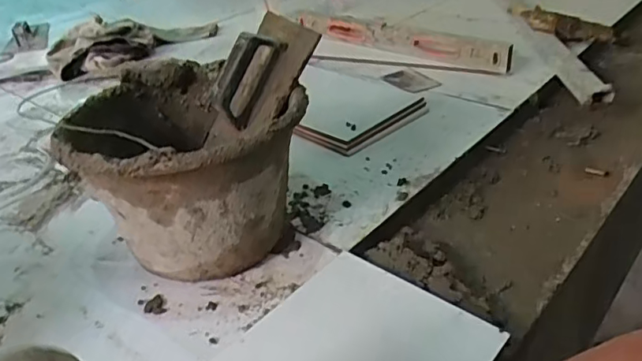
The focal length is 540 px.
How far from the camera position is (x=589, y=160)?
926mm

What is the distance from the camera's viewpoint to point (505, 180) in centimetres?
87.8

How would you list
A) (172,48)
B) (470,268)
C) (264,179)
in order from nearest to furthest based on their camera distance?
(264,179) < (470,268) < (172,48)

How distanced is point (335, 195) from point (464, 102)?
0.397 m

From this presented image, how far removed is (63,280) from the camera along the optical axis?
0.686 metres

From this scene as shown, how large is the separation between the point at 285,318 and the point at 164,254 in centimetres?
16.2

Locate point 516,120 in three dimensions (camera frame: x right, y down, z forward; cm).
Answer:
(37.1, -11.3, 102.7)

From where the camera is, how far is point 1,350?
59.6 centimetres

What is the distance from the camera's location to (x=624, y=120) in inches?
39.07

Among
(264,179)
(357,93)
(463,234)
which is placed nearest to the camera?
(264,179)

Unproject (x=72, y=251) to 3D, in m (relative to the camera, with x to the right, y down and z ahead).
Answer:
(-0.341, 0.097, 0.742)

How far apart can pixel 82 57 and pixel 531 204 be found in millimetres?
1140

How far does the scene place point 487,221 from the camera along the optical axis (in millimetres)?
802

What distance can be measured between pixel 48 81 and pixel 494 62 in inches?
41.92

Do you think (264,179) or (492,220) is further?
(492,220)

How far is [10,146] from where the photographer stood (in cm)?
106.5

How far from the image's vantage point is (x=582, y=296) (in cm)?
135.8

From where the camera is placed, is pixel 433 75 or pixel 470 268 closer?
pixel 470 268

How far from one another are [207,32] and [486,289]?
1.240m

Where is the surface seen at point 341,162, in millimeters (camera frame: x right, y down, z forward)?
(35, -29, 896)

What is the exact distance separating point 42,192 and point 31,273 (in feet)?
0.731

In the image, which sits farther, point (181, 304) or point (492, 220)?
point (492, 220)

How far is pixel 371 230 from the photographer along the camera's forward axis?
73.4 centimetres
